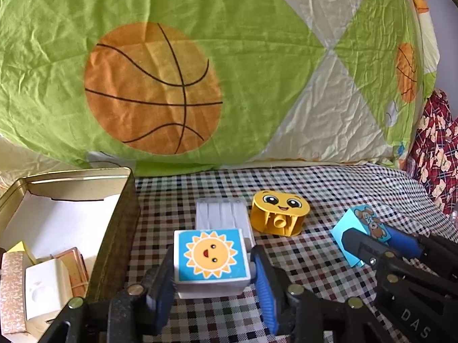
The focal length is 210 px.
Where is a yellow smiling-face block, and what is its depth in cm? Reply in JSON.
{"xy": [280, 213], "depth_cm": 19.4}
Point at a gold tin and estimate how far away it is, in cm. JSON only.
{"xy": [120, 211], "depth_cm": 16.1}
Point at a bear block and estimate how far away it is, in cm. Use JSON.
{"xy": [361, 228], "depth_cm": 12.2}
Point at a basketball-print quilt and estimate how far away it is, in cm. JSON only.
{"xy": [154, 90], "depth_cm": 18.8}
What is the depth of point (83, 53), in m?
0.137
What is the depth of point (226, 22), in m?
0.160
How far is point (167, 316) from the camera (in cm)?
8.0
